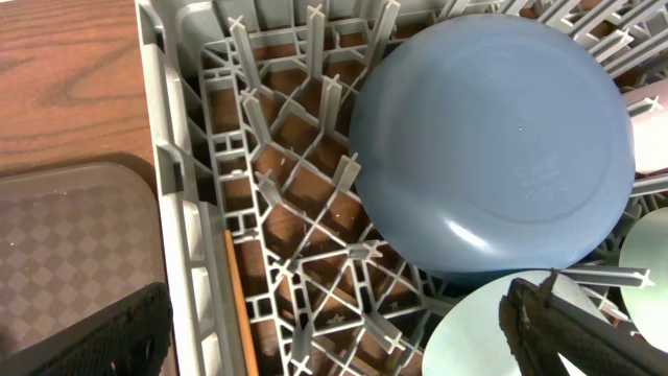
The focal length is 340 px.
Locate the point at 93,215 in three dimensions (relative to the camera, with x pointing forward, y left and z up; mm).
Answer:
(274, 194, -24)

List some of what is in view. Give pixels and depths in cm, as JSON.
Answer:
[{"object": "overturned light blue bowl", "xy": [491, 136], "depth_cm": 20.2}, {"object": "wooden stick", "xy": [239, 303], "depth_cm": 25.1}, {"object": "grey rack", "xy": [303, 209], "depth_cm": 28.4}, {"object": "mint bowl", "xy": [471, 339], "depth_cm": 18.6}]

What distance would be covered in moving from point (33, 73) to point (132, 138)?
0.353 ft

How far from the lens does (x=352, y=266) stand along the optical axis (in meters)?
0.265

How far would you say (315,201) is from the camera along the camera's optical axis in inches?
11.27

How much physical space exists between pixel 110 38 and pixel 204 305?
264mm

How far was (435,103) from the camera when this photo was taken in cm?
20.6

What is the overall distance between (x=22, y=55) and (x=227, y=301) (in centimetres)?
28.8

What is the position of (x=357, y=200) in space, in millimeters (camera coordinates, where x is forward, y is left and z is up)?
(285, -22, -11)

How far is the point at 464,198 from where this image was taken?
197 millimetres

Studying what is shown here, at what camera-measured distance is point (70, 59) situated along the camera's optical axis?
0.987 feet

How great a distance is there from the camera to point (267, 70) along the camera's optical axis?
0.300 m

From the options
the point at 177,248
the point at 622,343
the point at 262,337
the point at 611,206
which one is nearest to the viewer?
the point at 622,343

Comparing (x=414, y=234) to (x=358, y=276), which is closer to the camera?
(x=414, y=234)

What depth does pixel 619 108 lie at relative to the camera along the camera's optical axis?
0.217 m

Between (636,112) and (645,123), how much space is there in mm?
20

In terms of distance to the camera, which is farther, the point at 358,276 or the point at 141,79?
the point at 141,79

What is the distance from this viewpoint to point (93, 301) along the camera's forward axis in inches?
10.25
